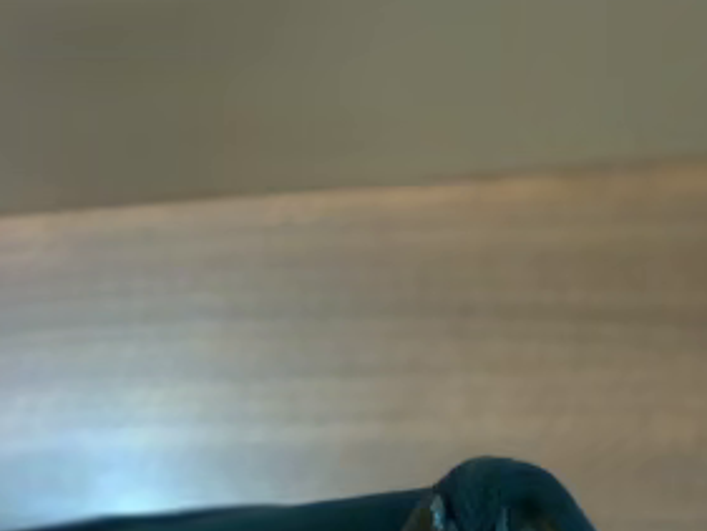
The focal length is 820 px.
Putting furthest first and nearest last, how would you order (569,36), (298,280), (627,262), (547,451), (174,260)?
(174,260), (298,280), (627,262), (547,451), (569,36)

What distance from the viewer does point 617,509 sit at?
0.422 meters

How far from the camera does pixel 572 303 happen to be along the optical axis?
0.483 meters

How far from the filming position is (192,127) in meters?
0.525

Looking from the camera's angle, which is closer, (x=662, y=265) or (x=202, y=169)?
(x=662, y=265)

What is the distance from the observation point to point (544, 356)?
47.4cm

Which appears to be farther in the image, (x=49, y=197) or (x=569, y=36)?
(x=49, y=197)

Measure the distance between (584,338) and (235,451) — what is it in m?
0.219

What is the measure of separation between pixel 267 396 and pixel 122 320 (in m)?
0.126

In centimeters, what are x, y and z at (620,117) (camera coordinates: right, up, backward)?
(15.9, 8.8, -46.6)

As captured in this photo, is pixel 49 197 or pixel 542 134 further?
pixel 49 197

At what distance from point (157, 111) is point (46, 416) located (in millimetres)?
209

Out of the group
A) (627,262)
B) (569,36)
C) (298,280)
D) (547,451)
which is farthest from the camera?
(298,280)

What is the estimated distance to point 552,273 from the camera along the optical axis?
1.628ft

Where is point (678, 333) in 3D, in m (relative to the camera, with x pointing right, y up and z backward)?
(0.189, -0.040, -0.454)

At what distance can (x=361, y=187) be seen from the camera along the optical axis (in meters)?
0.566

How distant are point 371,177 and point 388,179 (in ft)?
0.039

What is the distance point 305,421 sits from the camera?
503 millimetres

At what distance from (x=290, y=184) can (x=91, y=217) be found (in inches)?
6.15

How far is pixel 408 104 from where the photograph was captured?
0.479 m

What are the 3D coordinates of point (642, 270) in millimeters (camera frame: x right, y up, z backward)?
(177, -3, -478)

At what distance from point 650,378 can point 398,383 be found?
0.148m

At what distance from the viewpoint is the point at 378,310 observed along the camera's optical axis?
0.522 meters
